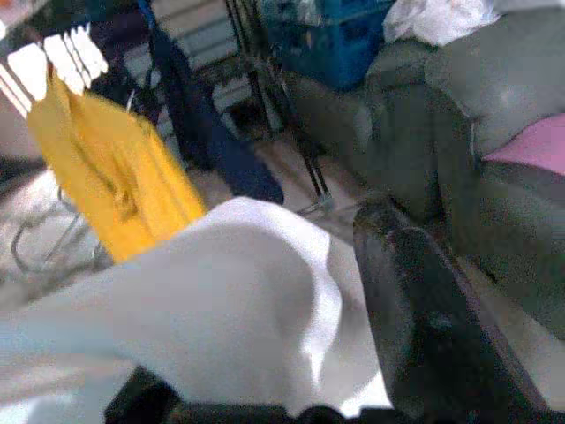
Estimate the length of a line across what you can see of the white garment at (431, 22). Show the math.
Physical size: about 23.7 cm
Endpoints: (383, 22), (491, 22)
Size in the image = 491 - 383 = 108 px
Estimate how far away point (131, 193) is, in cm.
66.4
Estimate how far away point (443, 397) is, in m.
0.07
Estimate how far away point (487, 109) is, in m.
0.60
